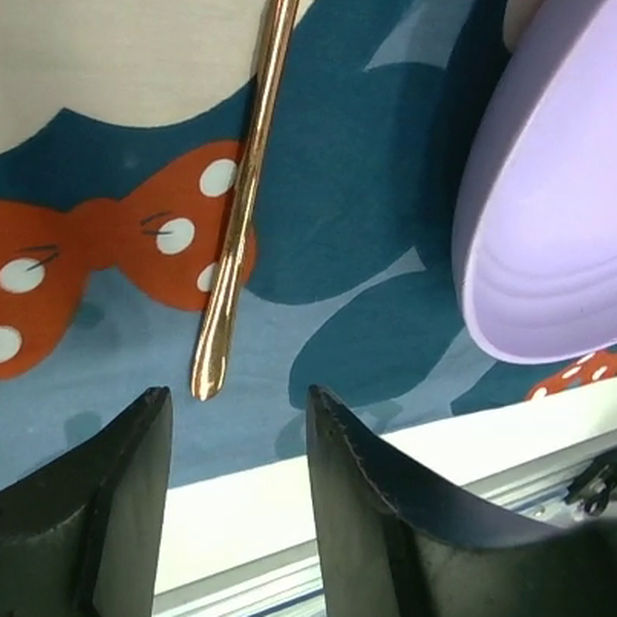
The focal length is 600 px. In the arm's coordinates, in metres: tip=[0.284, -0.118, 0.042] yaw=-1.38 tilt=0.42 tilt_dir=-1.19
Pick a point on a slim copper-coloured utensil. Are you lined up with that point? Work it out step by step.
Slim copper-coloured utensil: at (213, 349)
Going straight down, the gripper lands at: (203, 335)
Error right in the image: about 0.003 m
Error up in the image: about -0.007 m
Image right, in the arm's axes = (cos(yaw), sin(yaw)) = (cos(-1.38), sin(-1.38)) = (0.190, -0.982)
Image up, in the arm's axes = (-sin(yaw), cos(yaw)) = (0.982, 0.190)
Move = error right * image right + error up * image up = 0.003 * (0.190, -0.982) + (-0.007) * (0.982, 0.190) = (-0.006, -0.004) m
New position = tip + move = (0.284, -0.118) + (-0.006, -0.004) = (0.278, -0.122) m
Length of the move = sqrt((-0.006)^2 + (-0.004)^2) = 0.007 m
Lined up (within 0.02 m)? 0.007 < 0.02, so yes
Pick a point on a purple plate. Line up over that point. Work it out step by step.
Purple plate: at (584, 231)
Going straight down, the gripper lands at: (203, 335)
Error right in the image: about 0.139 m
Error up in the image: about -0.006 m, after correcting for the viewing angle (in raw pixels, the point is above the landing spot)
Image right, in the arm's axes = (cos(yaw), sin(yaw)) = (cos(-1.38), sin(-1.38)) = (0.190, -0.982)
Image up, in the arm's axes = (-sin(yaw), cos(yaw)) = (0.982, 0.190)
Move = error right * image right + error up * image up = 0.139 * (0.190, -0.982) + (-0.006) * (0.982, 0.190) = (0.021, -0.138) m
New position = tip + move = (0.284, -0.118) + (0.021, -0.138) = (0.305, -0.256) m
Length of the move = sqrt(0.021^2 + (-0.138)^2) = 0.140 m
Lined up to begin with (within 0.02 m)? 0.140 >= 0.02, so no
